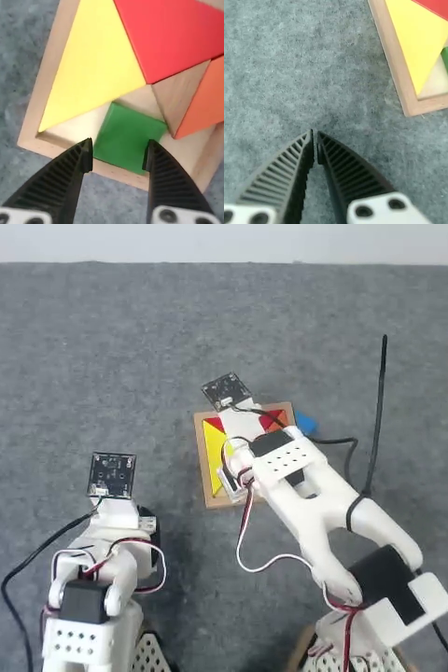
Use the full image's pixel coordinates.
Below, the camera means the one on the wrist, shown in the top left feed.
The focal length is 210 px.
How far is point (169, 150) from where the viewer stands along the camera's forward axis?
13.5cm

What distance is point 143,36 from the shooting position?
0.364 feet

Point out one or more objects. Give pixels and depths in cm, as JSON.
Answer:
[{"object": "bare-wood triangle", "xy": [177, 98], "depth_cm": 11.9}, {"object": "yellow triangle", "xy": [95, 65], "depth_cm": 11.5}, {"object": "red triangle", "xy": [179, 32], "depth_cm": 11.1}, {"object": "green square", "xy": [125, 137], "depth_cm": 12.4}, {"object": "square wooden tray", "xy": [35, 135], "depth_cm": 12.6}]

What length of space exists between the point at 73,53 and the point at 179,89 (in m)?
0.062

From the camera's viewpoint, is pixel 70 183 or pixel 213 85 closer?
pixel 70 183

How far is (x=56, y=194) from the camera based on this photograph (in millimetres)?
86

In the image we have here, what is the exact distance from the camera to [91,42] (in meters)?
0.112

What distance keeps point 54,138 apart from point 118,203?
6.3cm

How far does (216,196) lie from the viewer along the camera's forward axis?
0.475 feet

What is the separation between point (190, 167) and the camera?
137 mm

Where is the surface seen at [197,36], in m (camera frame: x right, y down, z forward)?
(0.045, -0.040, 0.111)

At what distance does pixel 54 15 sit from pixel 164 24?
61 millimetres

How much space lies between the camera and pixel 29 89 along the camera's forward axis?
0.127 meters

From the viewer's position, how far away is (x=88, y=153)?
11.0cm

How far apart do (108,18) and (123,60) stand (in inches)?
0.90

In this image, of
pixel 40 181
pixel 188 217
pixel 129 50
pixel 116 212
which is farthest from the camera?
pixel 116 212

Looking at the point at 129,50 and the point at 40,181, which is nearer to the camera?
the point at 40,181

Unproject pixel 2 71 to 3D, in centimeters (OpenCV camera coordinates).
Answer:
(-6.5, -2.4, 12.5)
